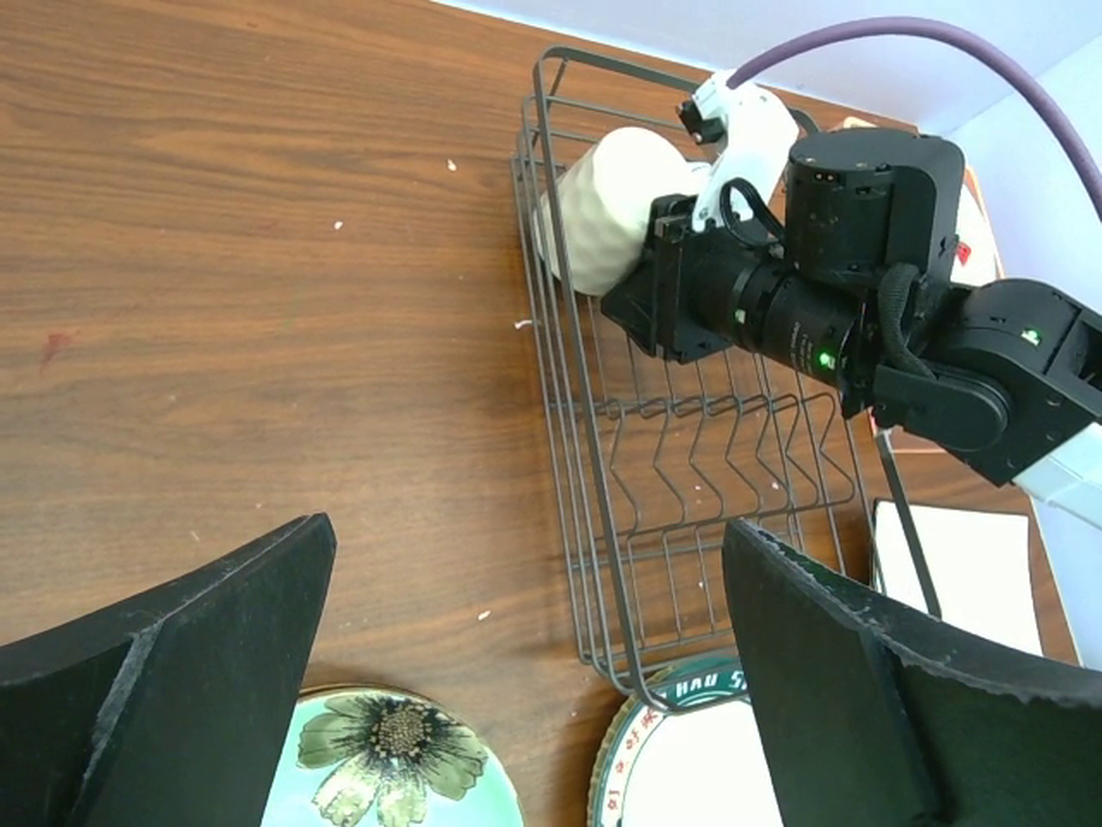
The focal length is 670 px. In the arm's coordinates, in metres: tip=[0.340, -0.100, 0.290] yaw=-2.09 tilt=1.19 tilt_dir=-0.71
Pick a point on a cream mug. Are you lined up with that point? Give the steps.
Cream mug: pixel (606, 211)
Going straight down, the gripper lands at: (338, 594)
Offset right in the picture ≈ 0.127 m
Offset up in the picture ≈ 0.231 m
Picture right, in the arm's axes = (cos(yaw), sin(yaw)) = (cos(-2.09), sin(-2.09)) = (-0.496, -0.868)
Picture up, in the arm's axes = (-sin(yaw), cos(yaw)) = (0.868, -0.496)
Move = offset right × picture right + offset up × picture up = 0.127 × (-0.496, -0.868) + 0.231 × (0.868, -0.496) = (0.138, -0.225) m
New position = tip + move = (0.340, -0.100) + (0.138, -0.225) = (0.478, -0.325) m
Distance to move = √(0.138² + (-0.225)²) = 0.264 m
Lined up (within 0.02 m)? 0.264 ≥ 0.02, so no
